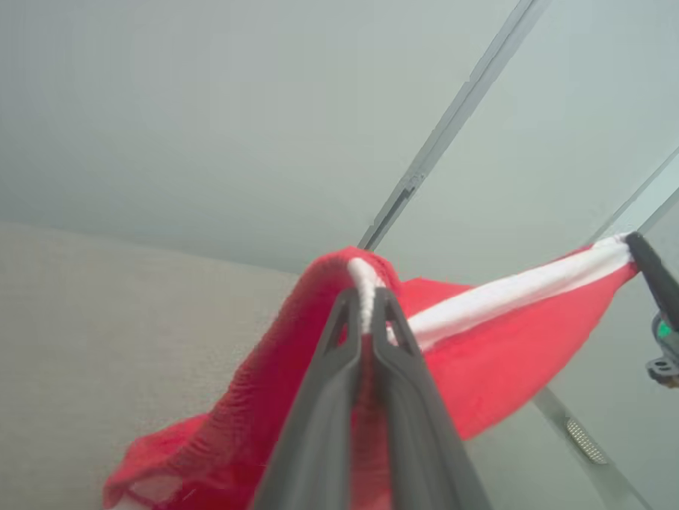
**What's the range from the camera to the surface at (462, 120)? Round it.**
82 centimetres

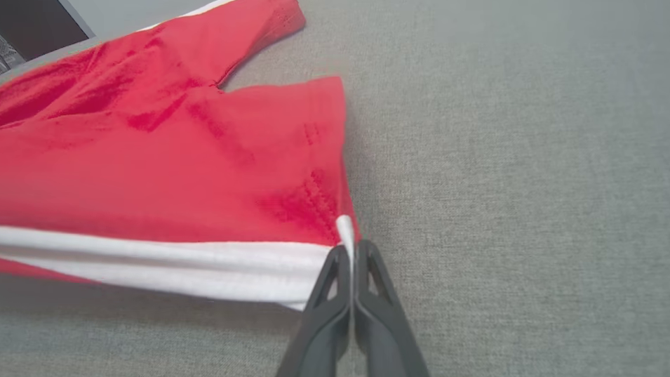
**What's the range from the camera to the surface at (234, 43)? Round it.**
28 centimetres

